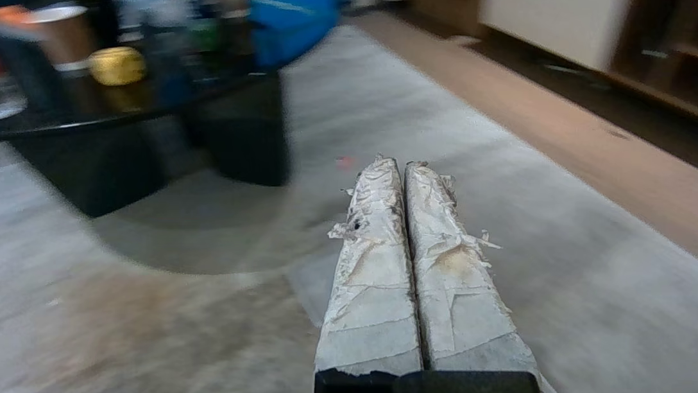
Query: Now find how far the yellow die at (117, 65) is from the point at (543, 113). [centimetres] No need to be exact.
Result: approximately 124 cm
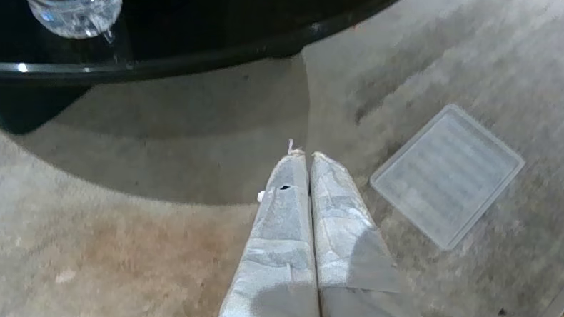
Query: Now find how far the point at (529, 28) is from the point at (539, 307). [centimetres] No need to be exact.
Result: approximately 67 cm
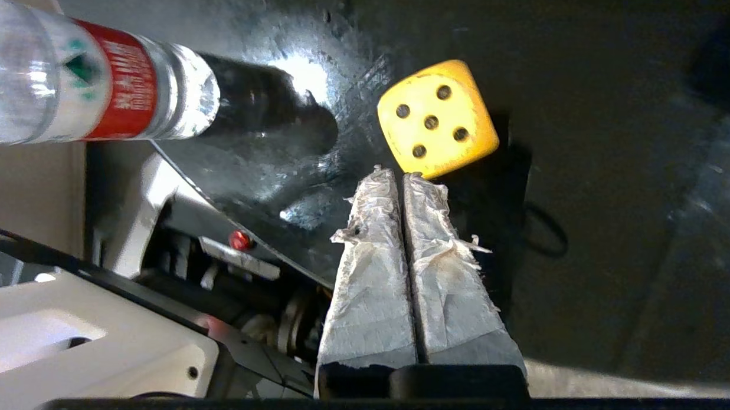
Query: Now find how far the yellow die at (437, 118) is from the point at (713, 118). [centimetres] No need to be exact.
Result: approximately 14 cm
